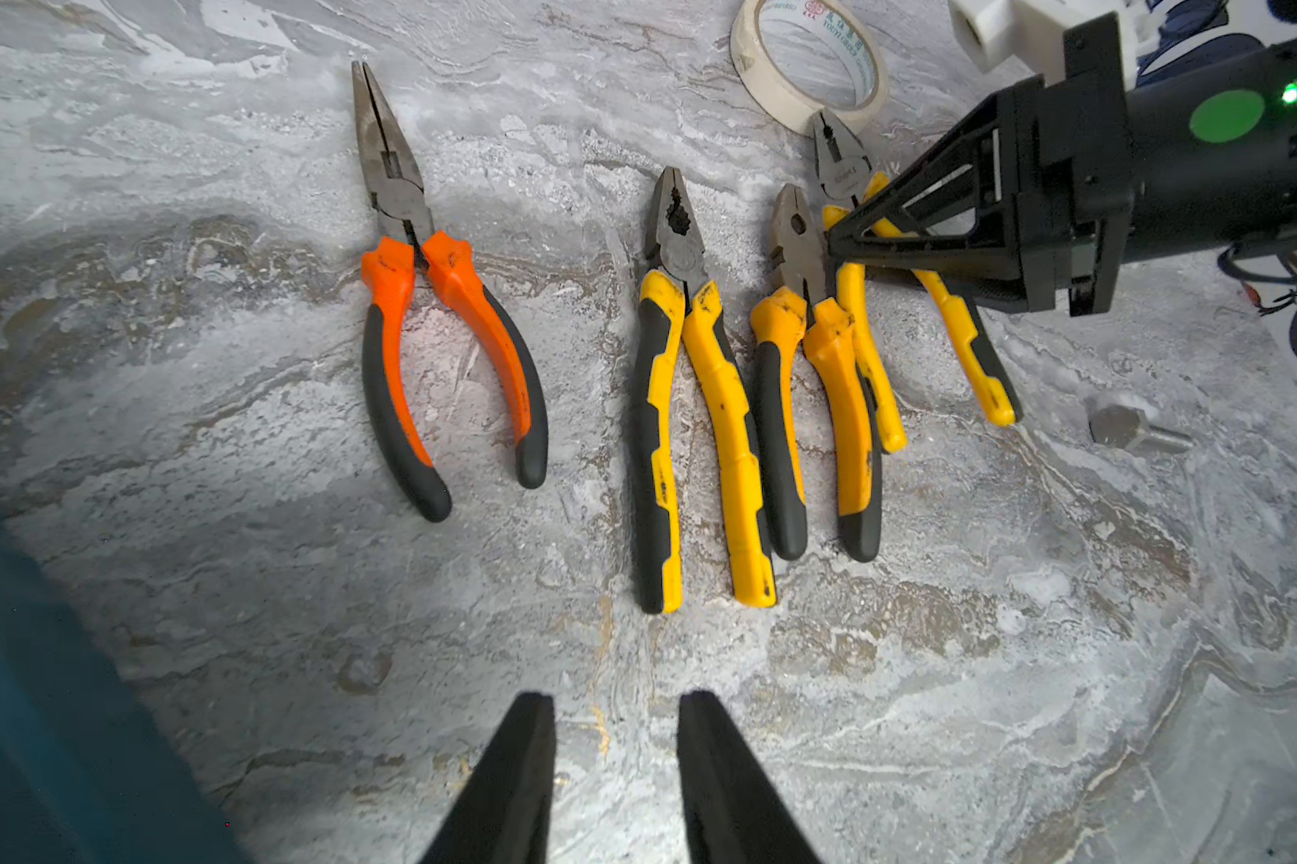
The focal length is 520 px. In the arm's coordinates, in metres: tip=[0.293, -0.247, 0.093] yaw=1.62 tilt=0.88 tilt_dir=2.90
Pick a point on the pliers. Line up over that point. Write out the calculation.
Pliers: pixel (391, 173)
Going straight down, the gripper lands at: (534, 688)
Offset right in the image ≈ -0.064 m
Offset up in the image ≈ 0.161 m
Image right, in the arm's axes = (cos(yaw), sin(yaw)) = (cos(1.62), sin(1.62)) = (-0.049, 0.999)
Image up, in the arm's axes = (-sin(yaw), cos(yaw)) = (-0.999, -0.049)
Move = offset right * image right + offset up * image up = -0.064 * (-0.049, 0.999) + 0.161 * (-0.999, -0.049) = (-0.158, -0.072) m
Goal = tip + move = (0.293, -0.247) + (-0.158, -0.072) = (0.135, -0.319) m
Distance to move = sqrt((-0.158)^2 + (-0.072)^2) = 0.174 m
Lined up to begin with (within 0.02 m)? 0.174 >= 0.02, so no
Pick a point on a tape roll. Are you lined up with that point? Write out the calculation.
Tape roll: pixel (827, 20)
Going straight down, the gripper lands at: (534, 688)
Offset right in the image ≈ 0.163 m
Offset up in the image ≈ 0.353 m
Image right, in the arm's axes = (cos(yaw), sin(yaw)) = (cos(1.62), sin(1.62)) = (-0.049, 0.999)
Image up, in the arm's axes = (-sin(yaw), cos(yaw)) = (-0.999, -0.049)
Move = offset right * image right + offset up * image up = 0.163 * (-0.049, 0.999) + 0.353 * (-0.999, -0.049) = (-0.361, 0.146) m
Goal = tip + move = (0.293, -0.247) + (-0.361, 0.146) = (-0.068, -0.101) m
Distance to move = sqrt((-0.361)^2 + 0.146^2) = 0.389 m
Lined up (within 0.02 m)? 0.389 >= 0.02, so no
